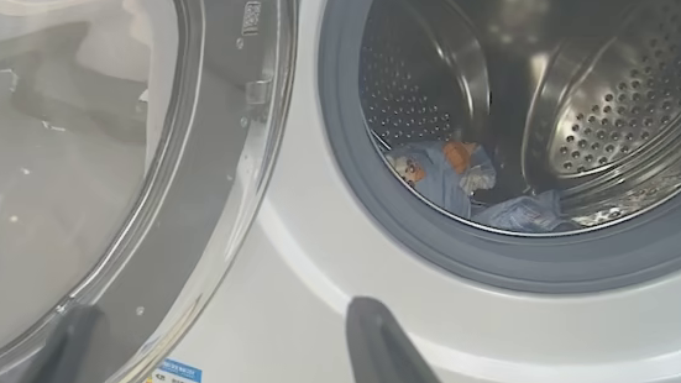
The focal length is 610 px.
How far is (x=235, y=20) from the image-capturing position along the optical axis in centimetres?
29.4

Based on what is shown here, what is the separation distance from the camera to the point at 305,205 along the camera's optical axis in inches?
19.63

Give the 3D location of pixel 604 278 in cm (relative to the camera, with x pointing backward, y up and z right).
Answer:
(-48.2, -6.8, 19.9)

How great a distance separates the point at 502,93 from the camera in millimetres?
790

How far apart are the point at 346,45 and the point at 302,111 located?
5.9 cm

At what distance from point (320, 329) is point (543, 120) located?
0.432 metres

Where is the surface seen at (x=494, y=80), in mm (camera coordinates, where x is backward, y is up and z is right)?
(-790, 133, 188)

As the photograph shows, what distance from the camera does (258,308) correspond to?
1.719 ft

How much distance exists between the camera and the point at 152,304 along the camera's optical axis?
29.5cm

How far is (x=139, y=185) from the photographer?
32.8 centimetres

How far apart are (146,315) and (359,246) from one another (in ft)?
0.801

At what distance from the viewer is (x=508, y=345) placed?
51.7 centimetres

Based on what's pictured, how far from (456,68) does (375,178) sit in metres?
0.361

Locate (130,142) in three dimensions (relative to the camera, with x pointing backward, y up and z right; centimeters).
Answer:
(-30.8, 2.6, -10.9)

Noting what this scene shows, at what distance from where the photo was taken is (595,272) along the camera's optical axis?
0.482m

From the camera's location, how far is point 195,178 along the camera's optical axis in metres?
0.326

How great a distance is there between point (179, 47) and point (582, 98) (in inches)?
23.67

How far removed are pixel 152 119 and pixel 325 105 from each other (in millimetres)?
174
